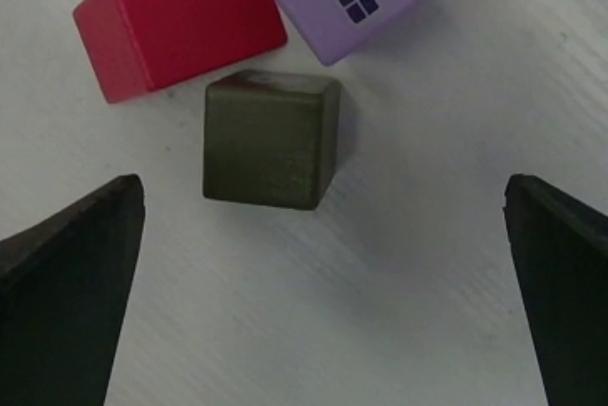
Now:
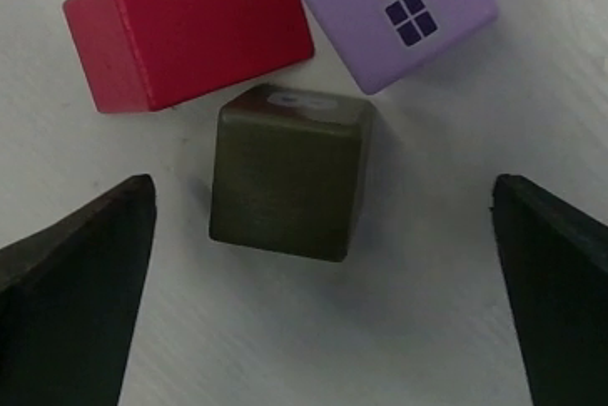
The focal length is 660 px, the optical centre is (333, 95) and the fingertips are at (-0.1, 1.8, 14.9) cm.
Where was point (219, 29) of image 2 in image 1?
[203, 21]
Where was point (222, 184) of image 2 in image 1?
[211, 151]
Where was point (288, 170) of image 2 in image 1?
[265, 134]
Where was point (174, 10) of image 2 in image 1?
[165, 7]
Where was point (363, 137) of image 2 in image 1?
[326, 105]
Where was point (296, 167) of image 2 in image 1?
[271, 131]
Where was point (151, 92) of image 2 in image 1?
[148, 76]
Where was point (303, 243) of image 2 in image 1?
[280, 195]
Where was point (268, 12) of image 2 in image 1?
[244, 6]
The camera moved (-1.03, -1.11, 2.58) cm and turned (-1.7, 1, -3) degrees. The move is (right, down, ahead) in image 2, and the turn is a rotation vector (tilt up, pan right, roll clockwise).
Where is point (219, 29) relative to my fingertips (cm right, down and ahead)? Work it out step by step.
In image 1: (203, 21)
Lens distortion: small
Corrected for the turn = (203, 21) rotated by (1.7, -1, 3) degrees = (195, -6)
Shift in y = -6 - 29 = -35 px
Pixels from centre = -6 - 95 = -101 px
Depth = (focal length * move down - pixels from centre * move ahead) / shift = (660 * (-1.11) - (-101) * 2.58) / (-35) = (-732.6 - (-260.58)) / (-35) = -472.02 / (-35) = 13.5 cm
Right of the camera = (x - centre x) * depth / focal length = (219 - 333) * 13.5 / 660 = -2.3 cm
Down from the camera = (y - centre y) * depth / focal length = (29 - 95) * 13.5 / 660 = -1.4 cm
From the fingertips = (right, down, depth) - fingertips = (-2.3, -1.4, 13.5) - (-0.1, 1.8, 14.9) = (-2.2, -3.2, -1.4) cm
Between the fingers? no
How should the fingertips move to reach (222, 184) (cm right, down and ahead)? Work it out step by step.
In image 1: (211, 151)
Lens distortion: small
Corrected for the turn = (211, 151) rotated by (1.7, -1, 3) degrees = (197, 125)
Shift in y = 125 - 184 = -59 px
Pixels from centre = 125 - 95 = 30 px
Depth = (focal length * move down - pixels from centre * move ahead) / shift = (660 * (-1.11) - 30 * 2.58) / (-59) = (-732.6 - 77.4) / (-59) = -810 / (-59) = 13.7 cm
Right of the camera = (x - centre x) * depth / focal length = (222 - 333) * 13.7 / 660 = -2.3 cm
Down from the camera = (y - centre y) * depth / focal length = (184 - 95) * 13.7 / 660 = 1.8 cm
From the fingertips = (right, down, depth) - fingertips = (-2.3, 1.8, 13.7) - (-0.1, 1.8, 14.9) = (-2.2, 0.0, -1.2) cm
Between the fingers? maybe
